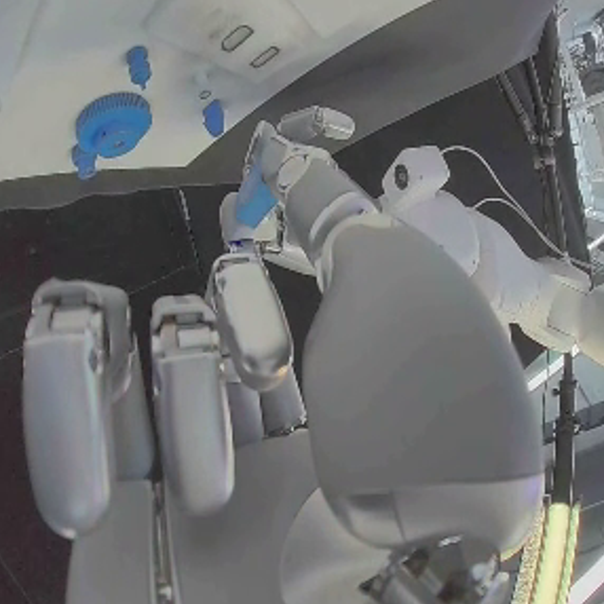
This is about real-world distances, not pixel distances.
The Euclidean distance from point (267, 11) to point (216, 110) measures 109mm.
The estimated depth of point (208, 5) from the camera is 120mm.
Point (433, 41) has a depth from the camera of 258mm.
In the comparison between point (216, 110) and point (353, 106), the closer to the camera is point (216, 110).
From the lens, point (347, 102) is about 371mm away.
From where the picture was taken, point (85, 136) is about 161mm away.
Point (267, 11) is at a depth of 145mm.
